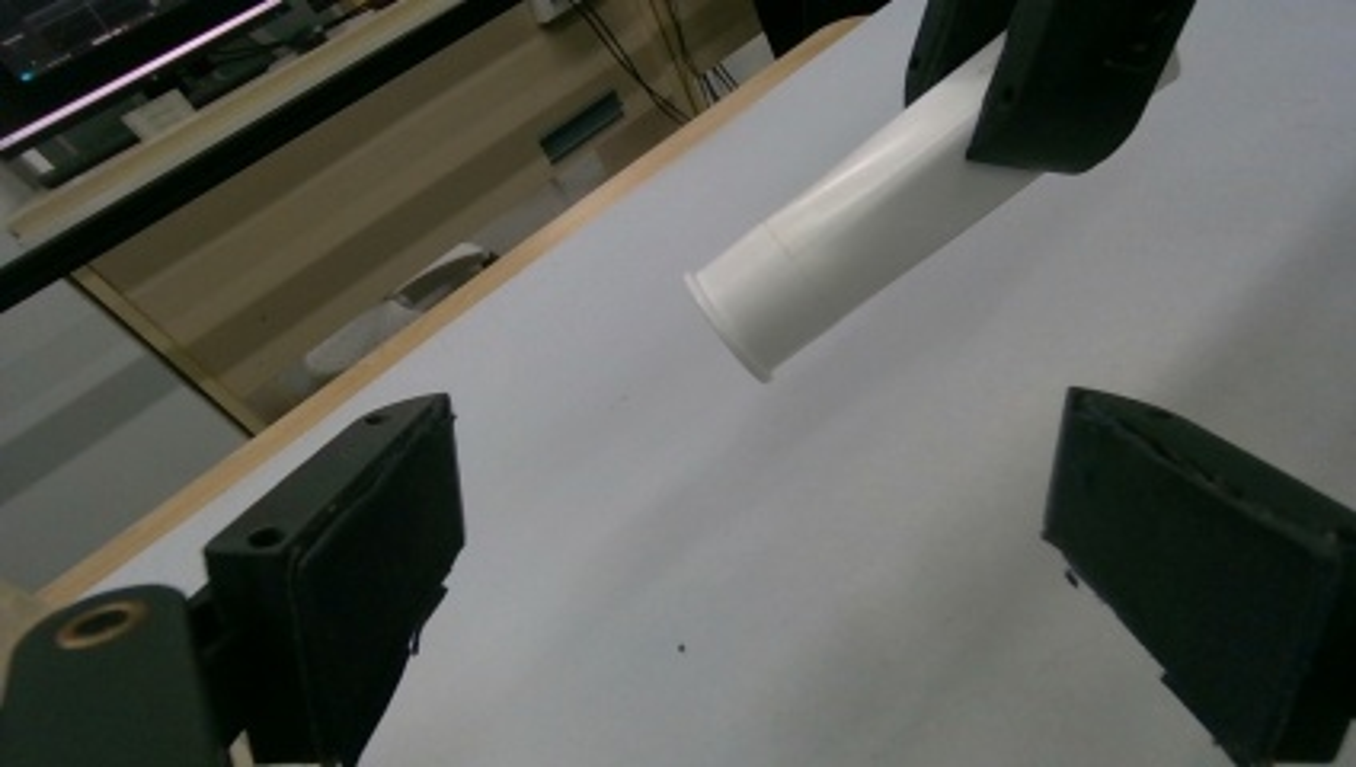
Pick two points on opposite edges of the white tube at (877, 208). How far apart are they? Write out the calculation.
Actual size ≈ 2.2 cm
Edge pixels: (843, 164), (917, 260)
Size in the image = √((917 - 843)² + (260 - 164)²) = 121 px
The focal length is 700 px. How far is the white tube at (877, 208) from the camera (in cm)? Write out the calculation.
Distance = focal length × actual size / size in the image = 700 × 2.2 / 121 = 12.7 cm
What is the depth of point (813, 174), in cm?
36.9
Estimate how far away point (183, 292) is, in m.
1.18
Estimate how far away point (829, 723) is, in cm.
16.3
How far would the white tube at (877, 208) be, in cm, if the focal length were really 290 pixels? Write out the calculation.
Distance = focal length × actual size / size in the image = 290 × 2.2 / 121 = 5.3 cm
